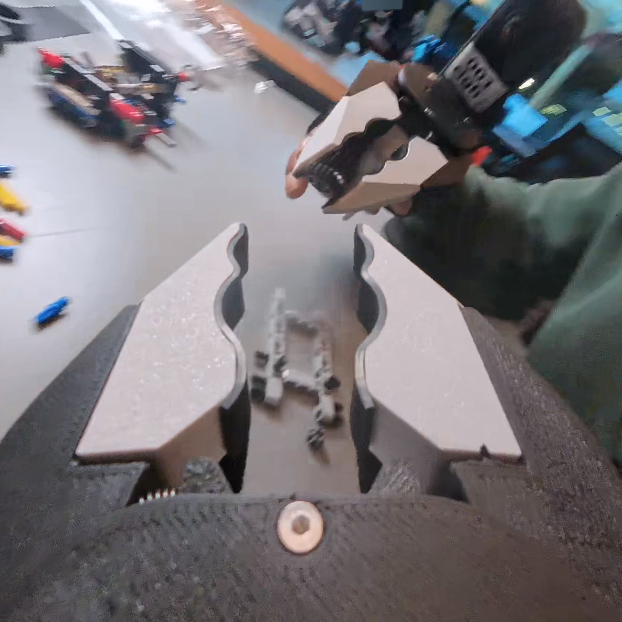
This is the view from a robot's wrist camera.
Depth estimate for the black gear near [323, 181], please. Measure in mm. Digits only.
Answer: 183
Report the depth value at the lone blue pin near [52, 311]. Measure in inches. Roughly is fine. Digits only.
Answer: 7
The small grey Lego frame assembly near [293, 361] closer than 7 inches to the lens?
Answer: No.
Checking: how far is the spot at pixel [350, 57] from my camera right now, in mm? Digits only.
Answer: 975
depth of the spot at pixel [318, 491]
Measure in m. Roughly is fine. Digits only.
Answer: 0.20
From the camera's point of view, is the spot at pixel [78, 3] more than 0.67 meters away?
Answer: No.
